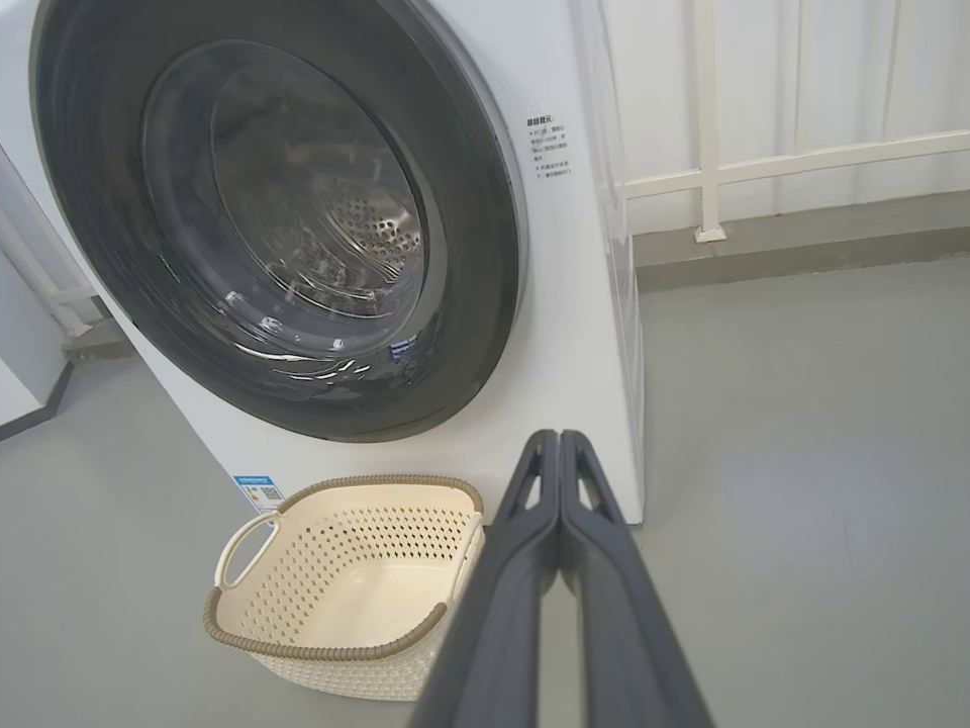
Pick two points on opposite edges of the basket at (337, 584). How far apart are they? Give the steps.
Physical size: about 22.4 cm
Endpoints: (297, 682), (382, 477)
Size in the image = sqrt((382 - 297)^2 + (682 - 477)^2) = 222 px
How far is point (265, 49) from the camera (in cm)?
38.2
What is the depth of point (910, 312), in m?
0.835
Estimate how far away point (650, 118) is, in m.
0.987
